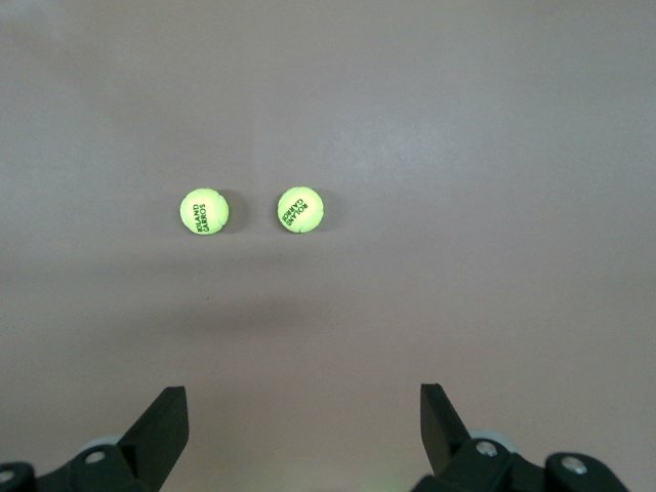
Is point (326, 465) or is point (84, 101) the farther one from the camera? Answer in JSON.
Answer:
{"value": "point (326, 465)"}
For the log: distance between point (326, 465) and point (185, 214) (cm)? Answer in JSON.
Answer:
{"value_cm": 49}
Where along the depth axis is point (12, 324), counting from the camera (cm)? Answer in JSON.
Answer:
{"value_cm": 65}
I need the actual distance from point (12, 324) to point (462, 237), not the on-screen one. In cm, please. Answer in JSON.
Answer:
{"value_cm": 75}
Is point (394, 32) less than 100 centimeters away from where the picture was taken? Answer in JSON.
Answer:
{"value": true}
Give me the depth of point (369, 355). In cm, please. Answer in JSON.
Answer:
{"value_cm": 67}
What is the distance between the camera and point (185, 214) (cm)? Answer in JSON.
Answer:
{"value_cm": 57}
